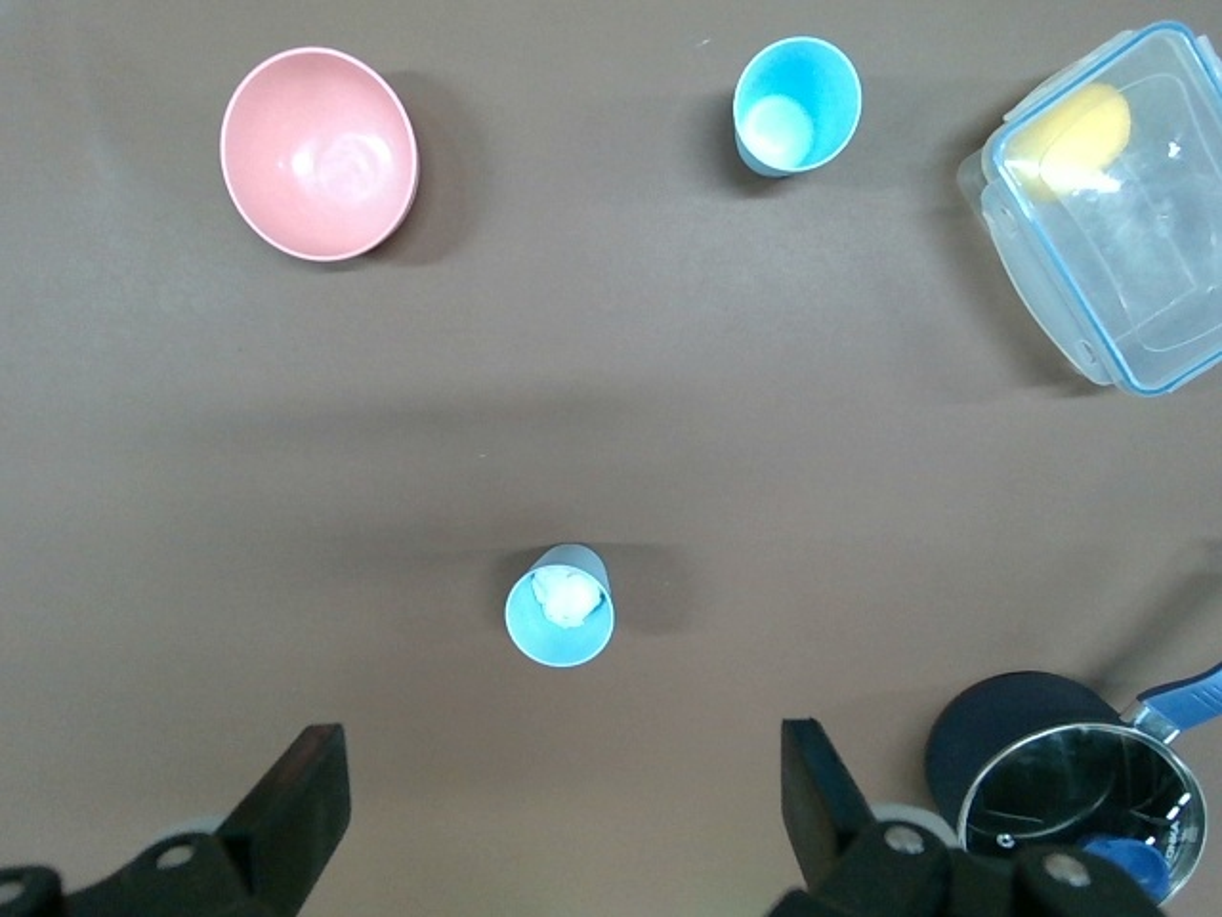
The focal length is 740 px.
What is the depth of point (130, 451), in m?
0.596
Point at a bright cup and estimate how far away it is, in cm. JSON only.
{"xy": [799, 86], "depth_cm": 50.2}
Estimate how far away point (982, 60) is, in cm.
50.2
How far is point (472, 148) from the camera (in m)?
0.533
